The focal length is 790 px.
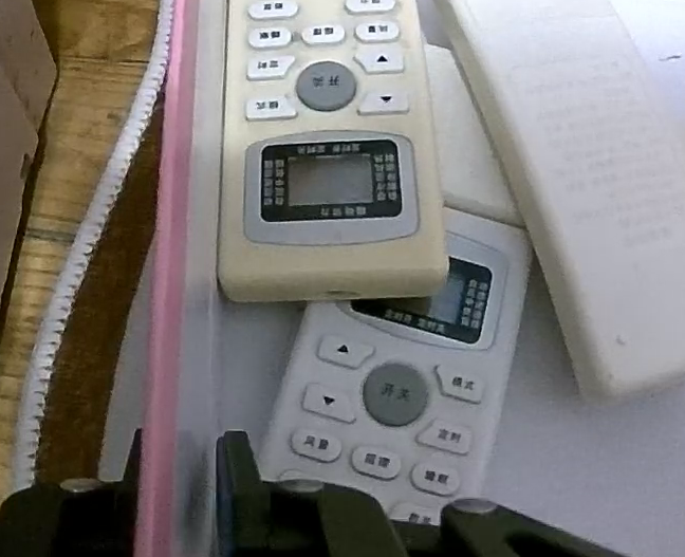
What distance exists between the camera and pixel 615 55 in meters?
0.212

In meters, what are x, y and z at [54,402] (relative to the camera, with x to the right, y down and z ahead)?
(-0.077, 0.034, 0.201)

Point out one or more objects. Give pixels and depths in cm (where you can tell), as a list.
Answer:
- pink box (174, 141)
- white button remote (397, 395): 18.6 cm
- white ribbed cord (91, 226)
- cream TCL remote (329, 121): 19.7 cm
- plain white remote (586, 164): 19.6 cm

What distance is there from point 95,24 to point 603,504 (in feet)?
0.743

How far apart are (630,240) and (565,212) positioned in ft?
0.061

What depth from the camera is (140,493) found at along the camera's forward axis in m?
0.095

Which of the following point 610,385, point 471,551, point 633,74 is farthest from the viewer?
point 633,74

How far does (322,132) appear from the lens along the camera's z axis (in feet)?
0.640

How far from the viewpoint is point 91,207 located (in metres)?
0.229

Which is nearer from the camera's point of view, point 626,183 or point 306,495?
point 306,495

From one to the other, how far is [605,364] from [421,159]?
6.7cm

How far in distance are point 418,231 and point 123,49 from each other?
0.441ft

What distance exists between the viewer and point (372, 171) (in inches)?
7.54

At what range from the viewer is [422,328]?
195 millimetres

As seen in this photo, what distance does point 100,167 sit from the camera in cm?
23.6

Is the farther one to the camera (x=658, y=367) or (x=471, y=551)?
(x=658, y=367)

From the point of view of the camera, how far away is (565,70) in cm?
20.7

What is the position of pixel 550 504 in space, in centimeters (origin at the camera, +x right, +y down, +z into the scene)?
(5.6, 5.8, 19.4)
